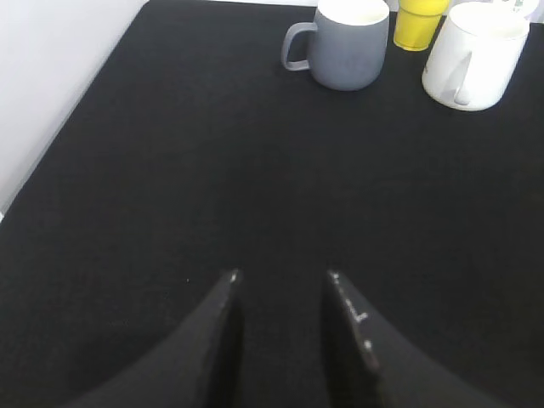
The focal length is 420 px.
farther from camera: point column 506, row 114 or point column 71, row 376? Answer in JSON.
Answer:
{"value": "point column 506, row 114"}
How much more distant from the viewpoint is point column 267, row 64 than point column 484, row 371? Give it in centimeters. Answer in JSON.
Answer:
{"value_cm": 25}
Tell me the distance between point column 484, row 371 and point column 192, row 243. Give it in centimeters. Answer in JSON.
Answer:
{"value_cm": 23}
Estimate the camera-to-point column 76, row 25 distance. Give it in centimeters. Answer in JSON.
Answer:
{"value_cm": 49}
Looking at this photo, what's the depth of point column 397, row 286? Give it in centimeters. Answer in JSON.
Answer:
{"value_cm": 32}
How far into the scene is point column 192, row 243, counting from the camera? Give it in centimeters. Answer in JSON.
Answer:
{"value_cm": 34}
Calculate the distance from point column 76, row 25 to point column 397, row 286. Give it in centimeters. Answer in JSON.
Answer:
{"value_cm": 45}
